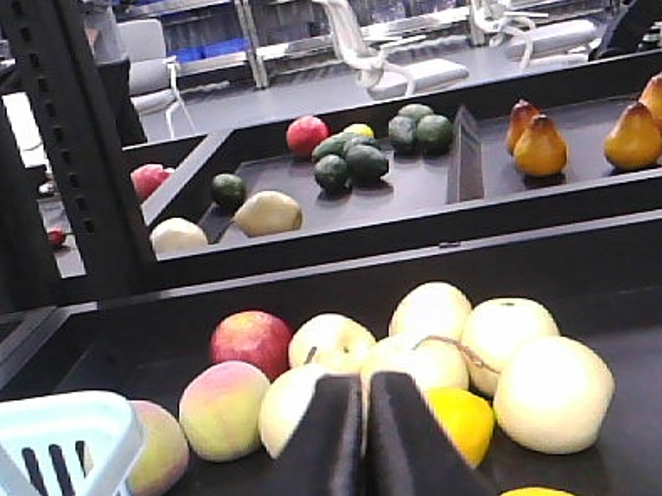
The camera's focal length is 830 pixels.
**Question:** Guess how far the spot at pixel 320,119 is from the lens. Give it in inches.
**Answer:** 62.5 inches

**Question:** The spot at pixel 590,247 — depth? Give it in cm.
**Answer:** 78.7 centimeters

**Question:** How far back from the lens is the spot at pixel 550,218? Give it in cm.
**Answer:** 89.3 centimeters

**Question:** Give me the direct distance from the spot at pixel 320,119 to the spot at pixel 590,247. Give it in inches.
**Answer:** 34.6 inches

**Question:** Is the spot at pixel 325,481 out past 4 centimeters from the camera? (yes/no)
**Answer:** Yes

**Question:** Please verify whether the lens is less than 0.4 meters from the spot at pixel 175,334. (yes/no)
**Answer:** No

